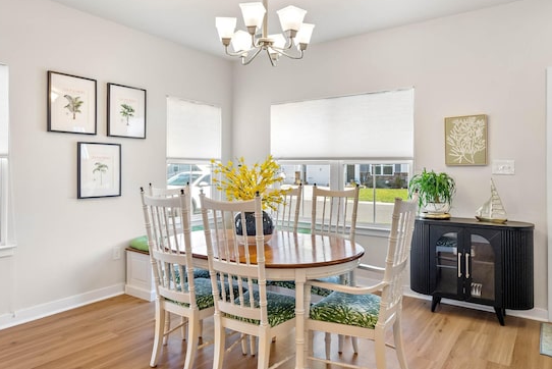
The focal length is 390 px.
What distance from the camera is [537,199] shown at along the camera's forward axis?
3.32 m

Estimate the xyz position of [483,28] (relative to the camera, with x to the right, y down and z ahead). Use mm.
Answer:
(1910, -1440, 3553)

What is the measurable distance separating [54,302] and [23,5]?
258cm

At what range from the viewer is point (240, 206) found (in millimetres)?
1983

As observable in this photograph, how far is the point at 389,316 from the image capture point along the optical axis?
2140mm

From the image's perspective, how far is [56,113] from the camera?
11.4ft

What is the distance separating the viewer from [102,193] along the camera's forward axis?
3.86 metres

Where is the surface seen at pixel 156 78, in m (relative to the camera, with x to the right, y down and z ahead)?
(-1.34, -1.18, 4.35)

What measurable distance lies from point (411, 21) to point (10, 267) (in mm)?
4301

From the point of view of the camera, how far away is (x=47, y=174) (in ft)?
11.3

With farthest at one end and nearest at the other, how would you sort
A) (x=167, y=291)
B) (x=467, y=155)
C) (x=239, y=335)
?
(x=467, y=155) > (x=239, y=335) > (x=167, y=291)

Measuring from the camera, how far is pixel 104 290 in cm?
390

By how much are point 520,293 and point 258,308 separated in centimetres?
233

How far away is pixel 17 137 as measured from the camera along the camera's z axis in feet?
10.6

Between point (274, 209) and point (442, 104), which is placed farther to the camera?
point (442, 104)

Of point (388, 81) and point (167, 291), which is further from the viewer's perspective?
point (388, 81)

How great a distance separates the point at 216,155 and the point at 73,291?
232 cm

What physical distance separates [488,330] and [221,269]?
232 centimetres

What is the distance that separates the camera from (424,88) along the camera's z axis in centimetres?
387

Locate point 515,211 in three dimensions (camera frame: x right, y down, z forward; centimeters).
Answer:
(214, 24, 343)

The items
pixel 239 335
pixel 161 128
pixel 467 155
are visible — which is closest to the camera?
pixel 239 335

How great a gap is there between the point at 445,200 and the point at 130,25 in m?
3.58

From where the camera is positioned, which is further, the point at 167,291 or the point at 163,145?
the point at 163,145
